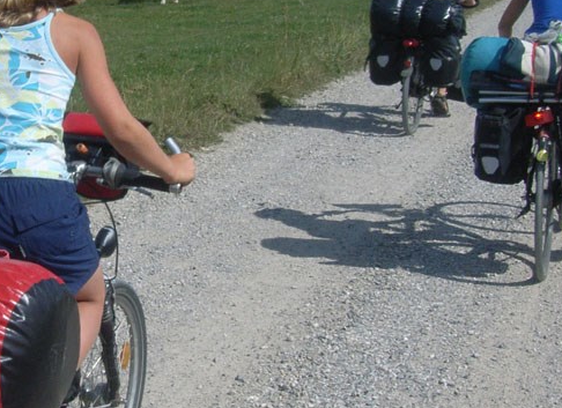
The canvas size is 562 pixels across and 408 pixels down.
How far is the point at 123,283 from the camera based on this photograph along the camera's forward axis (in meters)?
4.07

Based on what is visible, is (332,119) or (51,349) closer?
(51,349)

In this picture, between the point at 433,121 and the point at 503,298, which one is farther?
the point at 433,121

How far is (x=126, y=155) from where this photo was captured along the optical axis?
3.33m

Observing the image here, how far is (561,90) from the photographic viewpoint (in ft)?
22.4

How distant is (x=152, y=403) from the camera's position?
4797mm

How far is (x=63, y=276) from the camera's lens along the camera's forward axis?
313 cm

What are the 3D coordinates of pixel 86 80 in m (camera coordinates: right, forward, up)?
(-0.52, 3.09, 0.33)

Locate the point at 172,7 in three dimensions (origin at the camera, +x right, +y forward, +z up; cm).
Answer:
(-271, 2907, 495)

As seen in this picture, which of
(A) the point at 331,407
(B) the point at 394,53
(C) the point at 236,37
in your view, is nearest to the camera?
(A) the point at 331,407

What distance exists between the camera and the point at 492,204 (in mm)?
8468

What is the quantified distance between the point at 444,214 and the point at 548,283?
4.88ft

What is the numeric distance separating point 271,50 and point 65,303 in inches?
530

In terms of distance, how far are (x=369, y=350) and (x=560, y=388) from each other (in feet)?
2.78

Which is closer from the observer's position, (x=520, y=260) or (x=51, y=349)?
(x=51, y=349)

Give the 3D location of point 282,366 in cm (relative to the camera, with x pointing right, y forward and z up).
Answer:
(0, 527, -73)

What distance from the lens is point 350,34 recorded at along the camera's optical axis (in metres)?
17.9

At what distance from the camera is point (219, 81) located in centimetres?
1258

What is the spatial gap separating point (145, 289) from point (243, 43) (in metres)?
13.1

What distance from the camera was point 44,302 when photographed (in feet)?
8.48

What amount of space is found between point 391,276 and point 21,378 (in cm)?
436

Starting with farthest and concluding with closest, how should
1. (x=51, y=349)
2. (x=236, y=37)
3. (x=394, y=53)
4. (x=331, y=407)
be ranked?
(x=236, y=37), (x=394, y=53), (x=331, y=407), (x=51, y=349)

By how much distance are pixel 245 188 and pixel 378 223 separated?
4.04ft
